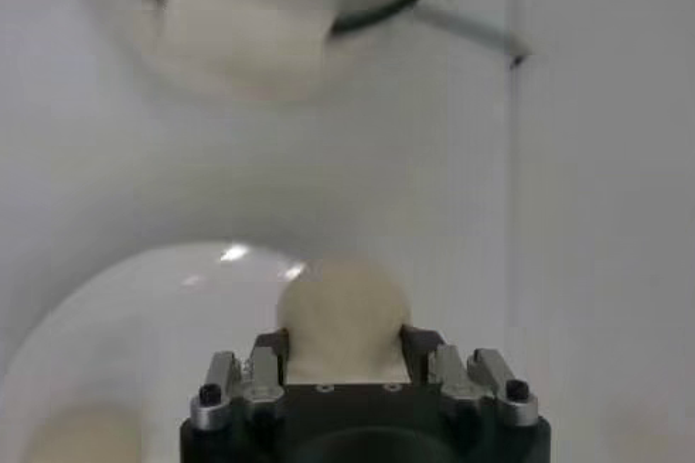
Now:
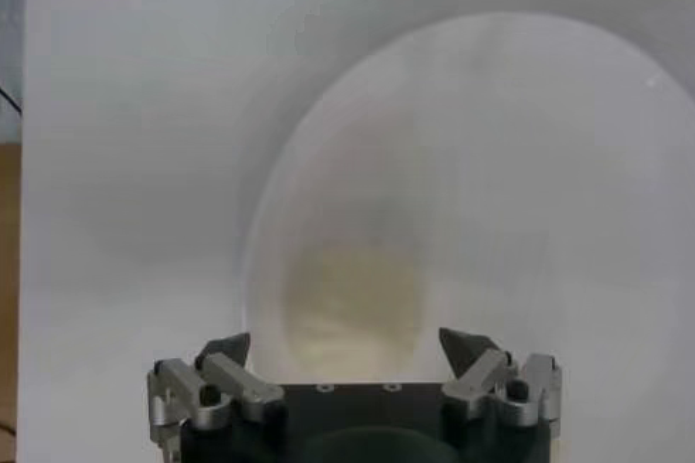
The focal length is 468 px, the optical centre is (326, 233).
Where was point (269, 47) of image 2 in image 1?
[22, 265]
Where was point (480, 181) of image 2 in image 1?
[190, 352]
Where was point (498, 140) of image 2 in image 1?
[202, 322]
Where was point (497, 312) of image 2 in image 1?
hidden
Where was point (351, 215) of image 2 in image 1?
[86, 386]
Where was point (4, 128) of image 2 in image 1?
out of view
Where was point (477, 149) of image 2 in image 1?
[186, 329]
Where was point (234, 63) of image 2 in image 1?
out of view
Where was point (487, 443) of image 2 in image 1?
on the gripper
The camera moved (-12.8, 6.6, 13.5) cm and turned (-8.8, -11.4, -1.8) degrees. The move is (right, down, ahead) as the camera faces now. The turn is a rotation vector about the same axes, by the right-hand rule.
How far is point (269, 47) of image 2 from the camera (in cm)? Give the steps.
Match in image 1: (22, 265)
Lens distortion: small
Without the rotation = (22, 265) rotated by (8.8, 11.4, 1.8) degrees = (140, 186)
Parallax in y = 186 - 47 = 139 px
Pixels from centre = 186 - 233 = -47 px
Depth = (focal length * move down - pixels from centre * move ahead) / parallax = (468 * 6.6 - (-47) * 13.5) / 139 = (3088.8 - (-634.5)) / 139 = 3723.3 / 139 = 26.8 cm
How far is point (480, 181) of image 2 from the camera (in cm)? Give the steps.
Match in image 1: (190, 352)
Lens distortion: small
Without the rotation = (190, 352) rotated by (8.8, 11.4, 1.8) degrees = (287, 272)
Parallax in x = 287 - 480 = -193 px
Pixels from centre = 287 - 326 = -39 px
Depth = (focal length * move right - pixels from centre * move ahead) / parallax = (468 * (-12.8) - (-39) * 13.5) / (-193) = (-5990.4 - (-526.5)) / (-193) = -5463.9 / (-193) = 28.3 cm
